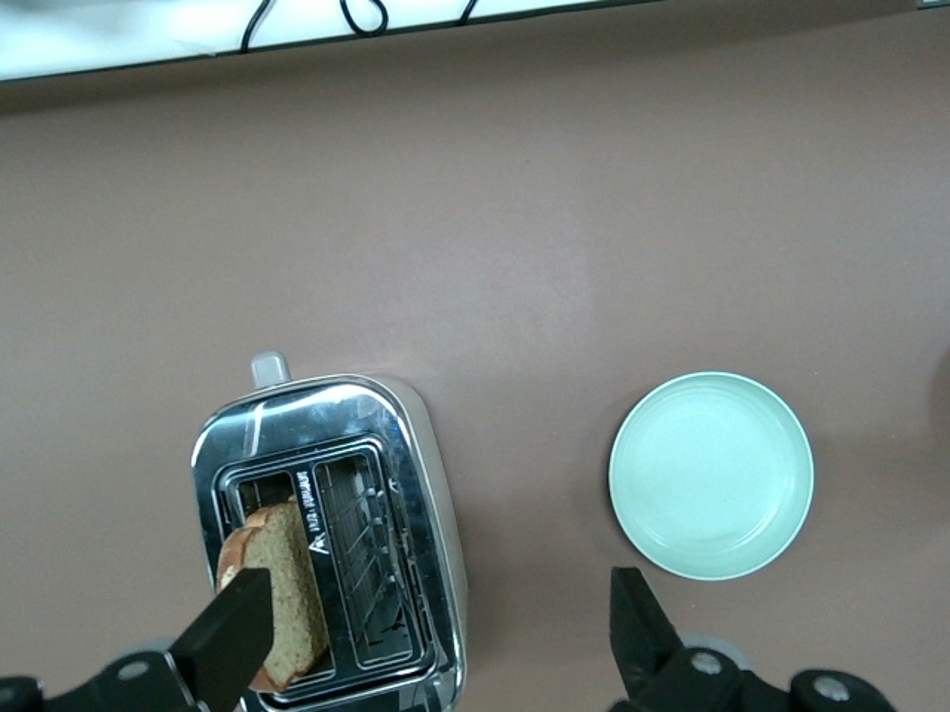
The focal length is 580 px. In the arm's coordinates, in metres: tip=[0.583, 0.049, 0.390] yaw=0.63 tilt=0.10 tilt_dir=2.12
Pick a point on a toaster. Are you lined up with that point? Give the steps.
Toaster: pixel (342, 445)
Where the gripper would land: (467, 432)
Gap right in the image: about -0.079 m
Gap up in the image: about 0.012 m, after correcting for the viewing angle (in raw pixels, the point is below the landing spot)
Image right, in the arm's axes = (cos(yaw), sin(yaw)) = (cos(0.63), sin(0.63)) = (0.808, 0.589)
Image up, in the arm's axes = (-sin(yaw), cos(yaw)) = (-0.589, 0.808)
Move = gap right * image right + gap up * image up = -0.079 * (0.808, 0.589) + 0.012 * (-0.589, 0.808) = (-0.071, -0.037) m
New position = tip + move = (0.583, 0.049) + (-0.071, -0.037) = (0.512, 0.012) m
Length of the move = sqrt((-0.071)^2 + (-0.037)^2) = 0.080 m
Lined up (within 0.02 m)? 0.080 >= 0.02, so no
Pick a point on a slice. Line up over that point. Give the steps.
Slice: pixel (269, 542)
Where the gripper would land: (467, 432)
Gap right in the image: about -0.125 m
Gap up in the image: about -0.047 m
Image right, in the arm's axes = (cos(yaw), sin(yaw)) = (cos(0.63), sin(0.63)) = (0.808, 0.589)
Image up, in the arm's axes = (-sin(yaw), cos(yaw)) = (-0.589, 0.808)
Move = gap right * image right + gap up * image up = -0.125 * (0.808, 0.589) + (-0.047) * (-0.589, 0.808) = (-0.073, -0.112) m
New position = tip + move = (0.583, 0.049) + (-0.073, -0.112) = (0.510, -0.063) m
Length of the move = sqrt((-0.073)^2 + (-0.112)^2) = 0.134 m
Lined up before moving (within 0.02 m)? 0.134 >= 0.02, so no
